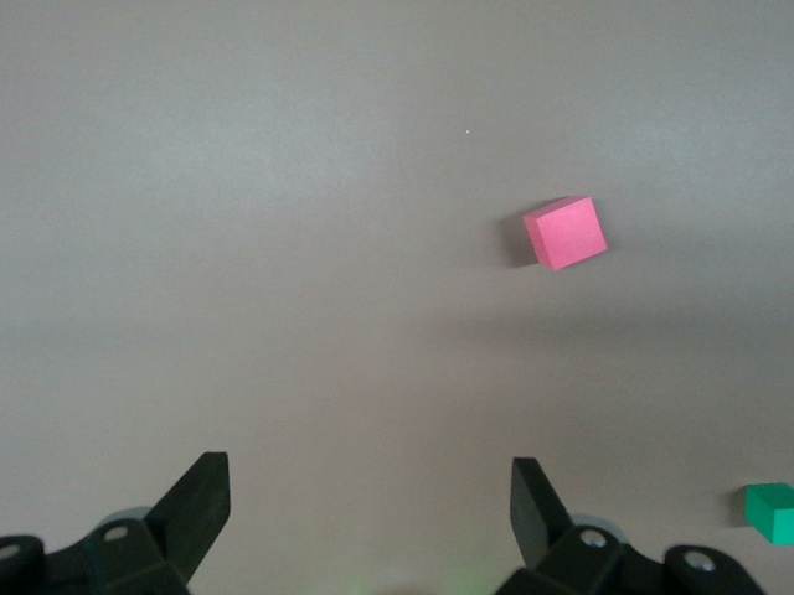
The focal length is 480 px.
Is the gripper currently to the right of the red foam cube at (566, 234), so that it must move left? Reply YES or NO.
NO.
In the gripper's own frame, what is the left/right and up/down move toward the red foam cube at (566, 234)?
Go 180 millimeters to the right and 103 millimeters up.
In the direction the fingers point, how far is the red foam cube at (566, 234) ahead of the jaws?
Roughly 340 millimeters ahead of the tips.
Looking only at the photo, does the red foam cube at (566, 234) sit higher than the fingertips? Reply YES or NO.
YES.
